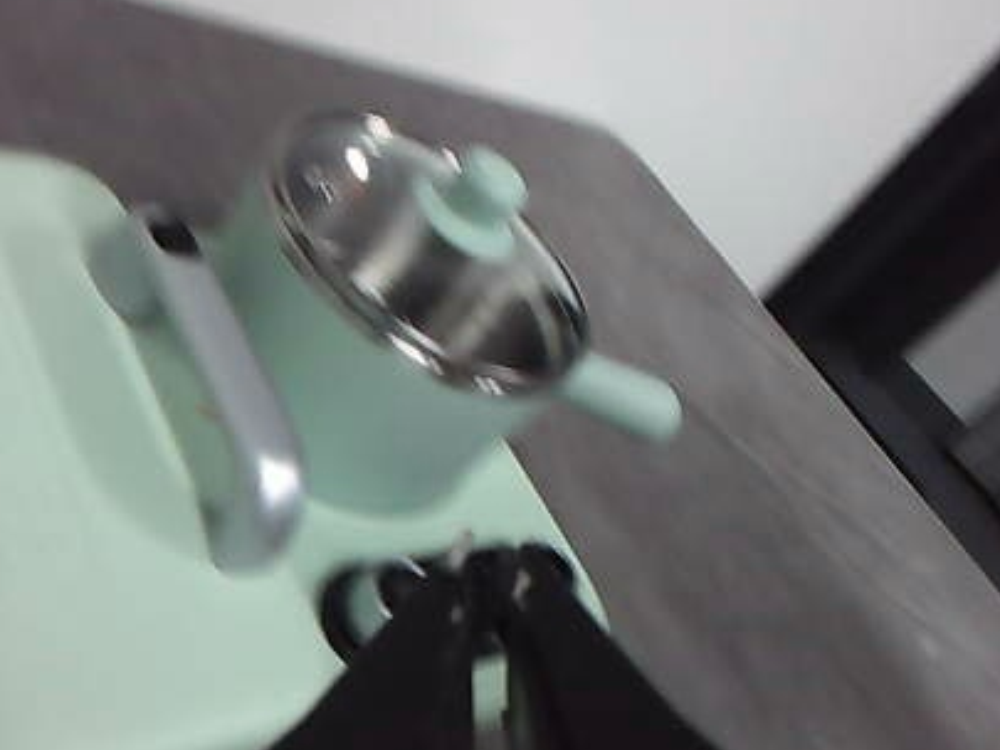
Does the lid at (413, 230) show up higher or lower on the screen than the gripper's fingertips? The lid at (413, 230) is higher in the image.
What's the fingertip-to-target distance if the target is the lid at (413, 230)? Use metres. It measures 0.333 metres.
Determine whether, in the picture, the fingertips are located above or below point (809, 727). The fingertips appear above point (809, 727) in the picture.
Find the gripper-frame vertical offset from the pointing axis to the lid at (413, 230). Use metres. The gripper should go 0.054 metres down.
